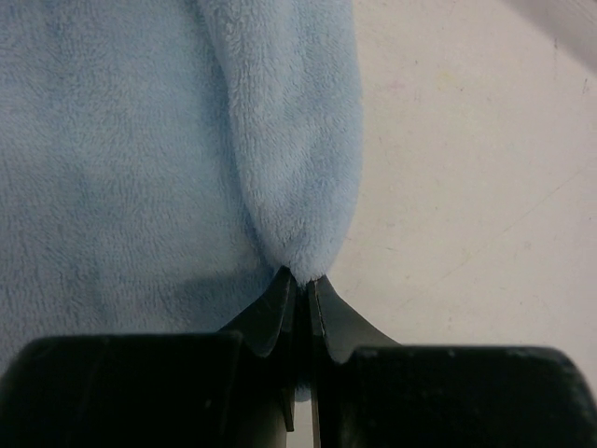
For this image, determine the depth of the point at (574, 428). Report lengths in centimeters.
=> About 2.9 centimetres.
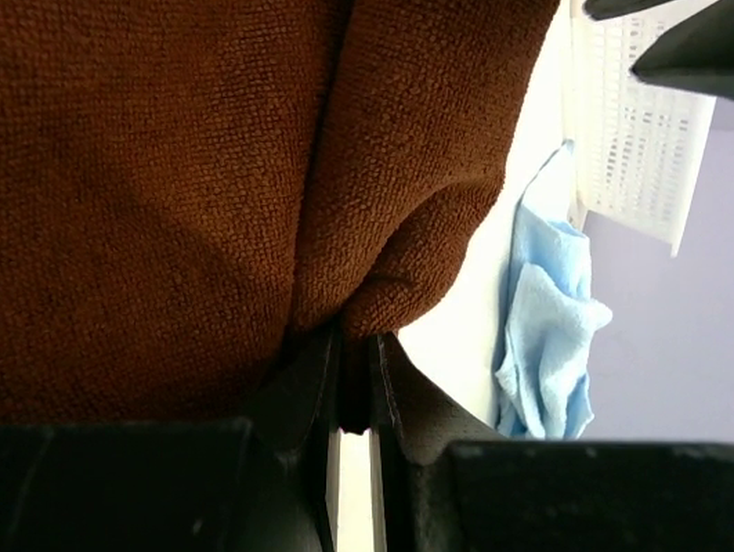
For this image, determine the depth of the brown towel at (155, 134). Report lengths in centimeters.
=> About 9.1 centimetres.
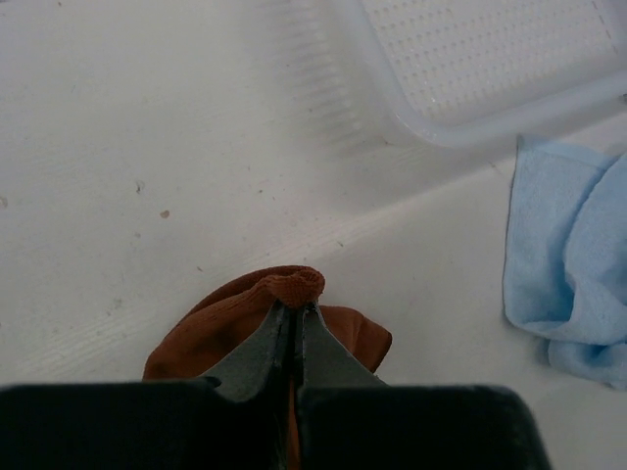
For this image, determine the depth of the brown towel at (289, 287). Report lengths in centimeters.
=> About 13.4 centimetres.
